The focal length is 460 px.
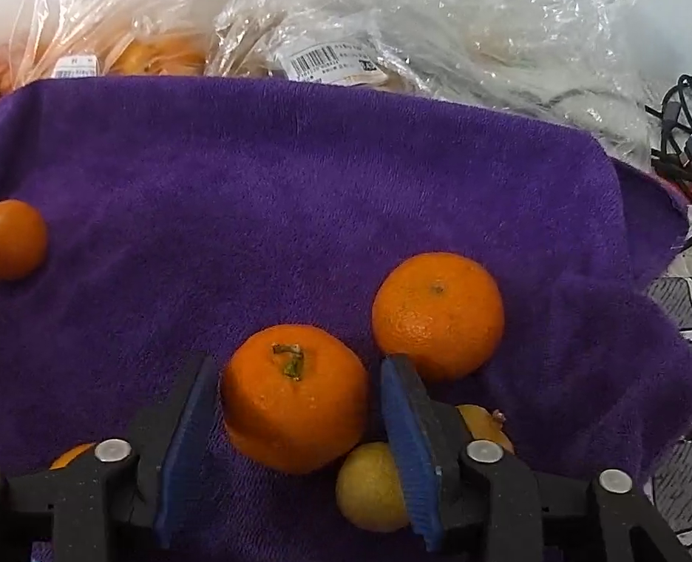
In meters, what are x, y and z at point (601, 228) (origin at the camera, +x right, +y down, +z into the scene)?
(0.092, -0.017, 0.145)

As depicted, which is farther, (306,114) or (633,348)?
(306,114)

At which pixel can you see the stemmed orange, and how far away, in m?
(295, 407), 0.108 m

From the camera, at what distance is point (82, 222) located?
19.1cm

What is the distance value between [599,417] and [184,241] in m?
0.166

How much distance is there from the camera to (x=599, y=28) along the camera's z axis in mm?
212

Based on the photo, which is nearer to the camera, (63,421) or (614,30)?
(63,421)

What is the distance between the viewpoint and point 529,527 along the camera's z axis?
2.39 inches

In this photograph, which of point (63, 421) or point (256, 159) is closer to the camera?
point (63, 421)

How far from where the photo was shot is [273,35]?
215mm

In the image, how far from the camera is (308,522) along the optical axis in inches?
4.69

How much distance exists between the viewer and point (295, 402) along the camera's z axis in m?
0.109

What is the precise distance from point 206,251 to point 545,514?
0.507ft

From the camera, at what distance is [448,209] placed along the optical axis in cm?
18.5

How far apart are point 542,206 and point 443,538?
144 mm

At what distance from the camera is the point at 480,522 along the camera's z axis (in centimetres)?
6.8

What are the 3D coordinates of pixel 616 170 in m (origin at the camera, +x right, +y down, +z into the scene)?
(0.122, -0.046, 0.174)

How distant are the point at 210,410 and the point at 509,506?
69mm
